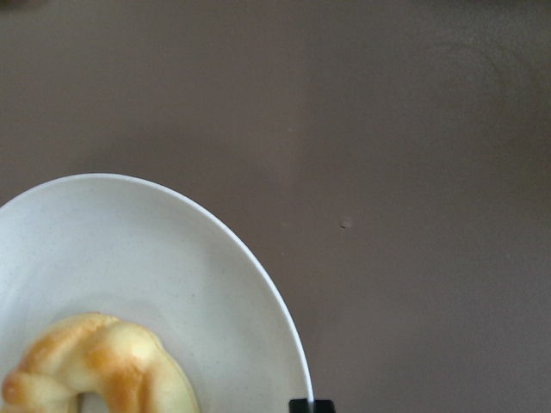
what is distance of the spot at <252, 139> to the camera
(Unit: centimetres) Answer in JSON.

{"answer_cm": 22.4}

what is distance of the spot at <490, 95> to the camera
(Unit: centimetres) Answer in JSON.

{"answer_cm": 19.5}

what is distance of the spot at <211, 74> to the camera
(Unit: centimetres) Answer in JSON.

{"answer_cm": 23.3}

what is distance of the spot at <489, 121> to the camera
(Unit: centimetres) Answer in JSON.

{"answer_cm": 19.4}

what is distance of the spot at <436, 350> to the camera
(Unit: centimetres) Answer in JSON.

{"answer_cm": 19.4}

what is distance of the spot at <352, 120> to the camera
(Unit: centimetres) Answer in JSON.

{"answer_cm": 21.1}

